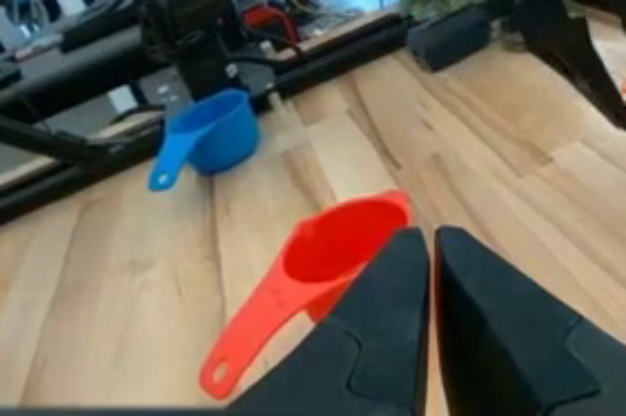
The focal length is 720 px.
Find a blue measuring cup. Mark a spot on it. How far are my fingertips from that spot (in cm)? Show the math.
Where the fingertips would meet: at (435, 252), depth: about 10.9 cm
Blue measuring cup: at (210, 134), depth: about 62.7 cm
Ahead = object depth - fingertip depth = 62.7 - 10.9 = 51.8 cm
Right of the fingertips: about -14.5 cm
Down from the fingertips: about -1.4 cm
Straight-line distance = sqrt(ahead^2 + right^2 + down^2) = sqrt(51.8^2 + (-14.5)^2 + (-1.4)^2) = 53.8 cm
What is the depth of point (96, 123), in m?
0.995
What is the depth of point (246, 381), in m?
0.385
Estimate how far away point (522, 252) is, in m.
0.399
